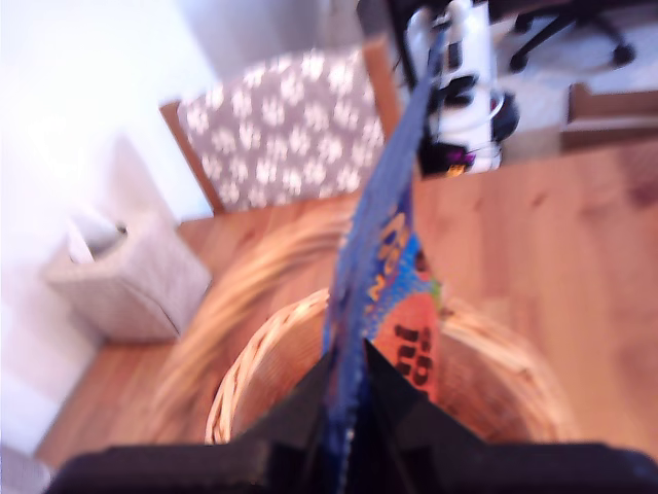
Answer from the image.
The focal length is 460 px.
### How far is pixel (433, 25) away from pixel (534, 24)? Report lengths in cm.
128.9cm

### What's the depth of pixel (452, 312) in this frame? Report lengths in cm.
29.4cm

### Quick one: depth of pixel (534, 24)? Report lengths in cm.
282.2cm

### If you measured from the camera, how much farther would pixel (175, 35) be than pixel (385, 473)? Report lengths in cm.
70.1cm

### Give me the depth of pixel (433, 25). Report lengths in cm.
191.4cm

